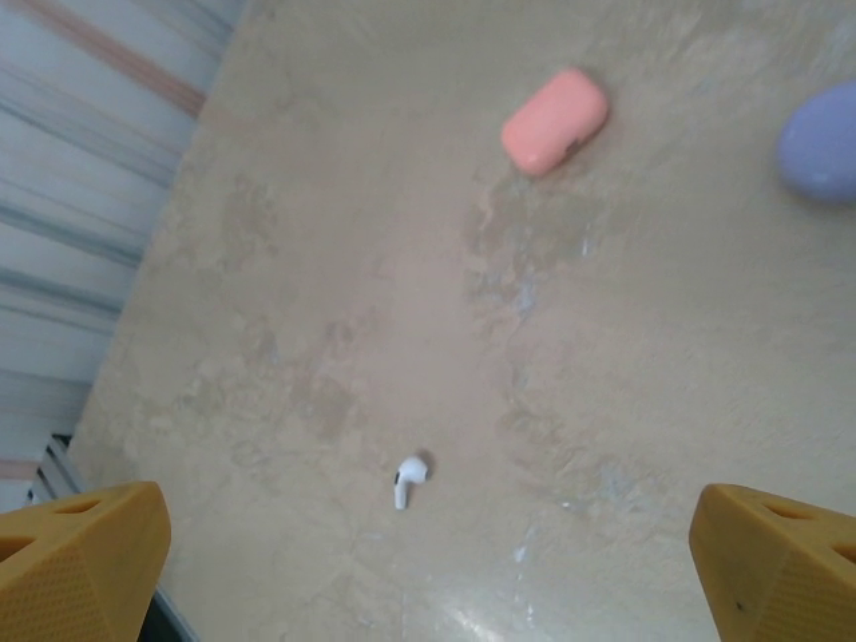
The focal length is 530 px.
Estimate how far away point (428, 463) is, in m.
0.307
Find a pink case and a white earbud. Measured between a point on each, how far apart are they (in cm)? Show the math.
Pink case: pixel (569, 107), depth: about 29.0 cm
White earbud: pixel (415, 468), depth: about 29.9 cm
Gap across the image: about 21.9 cm
Depth gap = 29.9 - 29.0 = 0.9 cm
Distance = sqrt(gap across the image^2 + depth gap^2) = sqrt(21.9^2 + 0.9^2) = 21.9 cm
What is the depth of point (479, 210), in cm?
33.6
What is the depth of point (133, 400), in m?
0.562
